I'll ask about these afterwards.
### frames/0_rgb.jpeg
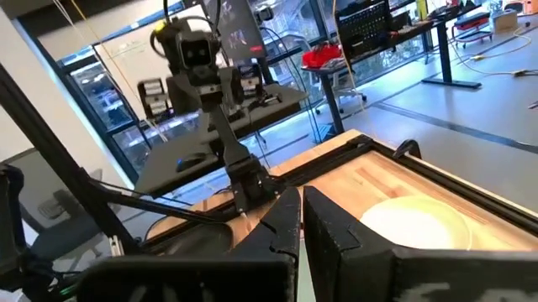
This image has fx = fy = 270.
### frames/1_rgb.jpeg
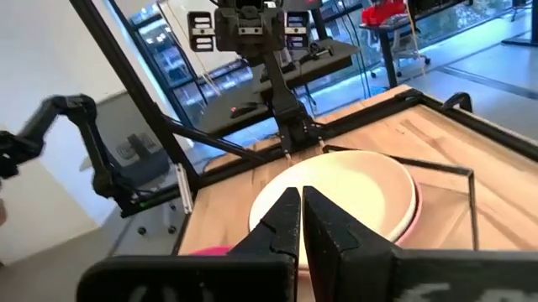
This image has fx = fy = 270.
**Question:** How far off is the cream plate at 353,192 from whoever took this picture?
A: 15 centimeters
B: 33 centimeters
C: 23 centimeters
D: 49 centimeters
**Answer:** B

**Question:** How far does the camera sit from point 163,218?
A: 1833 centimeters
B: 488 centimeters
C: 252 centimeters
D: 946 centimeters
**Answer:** C

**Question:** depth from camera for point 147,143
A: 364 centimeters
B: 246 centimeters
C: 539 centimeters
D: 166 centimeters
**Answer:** B

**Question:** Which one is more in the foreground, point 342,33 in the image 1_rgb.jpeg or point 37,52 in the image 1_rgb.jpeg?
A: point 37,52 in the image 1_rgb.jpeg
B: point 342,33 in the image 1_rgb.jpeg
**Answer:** A

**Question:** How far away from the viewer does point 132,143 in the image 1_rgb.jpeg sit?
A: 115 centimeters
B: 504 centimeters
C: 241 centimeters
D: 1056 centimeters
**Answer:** C

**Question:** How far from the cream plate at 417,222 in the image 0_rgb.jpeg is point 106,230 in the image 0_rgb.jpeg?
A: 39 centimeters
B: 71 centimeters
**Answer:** B

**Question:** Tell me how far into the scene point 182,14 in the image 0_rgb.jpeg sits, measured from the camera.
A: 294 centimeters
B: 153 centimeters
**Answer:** A

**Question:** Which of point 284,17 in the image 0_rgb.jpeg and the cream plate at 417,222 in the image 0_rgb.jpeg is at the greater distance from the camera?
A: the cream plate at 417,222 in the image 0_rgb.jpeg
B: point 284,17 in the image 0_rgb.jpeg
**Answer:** B

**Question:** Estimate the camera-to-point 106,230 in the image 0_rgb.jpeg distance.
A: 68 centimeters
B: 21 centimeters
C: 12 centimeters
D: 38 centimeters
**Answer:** A

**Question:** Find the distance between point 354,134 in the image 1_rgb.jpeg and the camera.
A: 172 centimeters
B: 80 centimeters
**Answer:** B

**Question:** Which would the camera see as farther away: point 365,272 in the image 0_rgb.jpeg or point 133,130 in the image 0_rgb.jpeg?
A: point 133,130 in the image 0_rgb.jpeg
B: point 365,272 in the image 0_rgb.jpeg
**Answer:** A

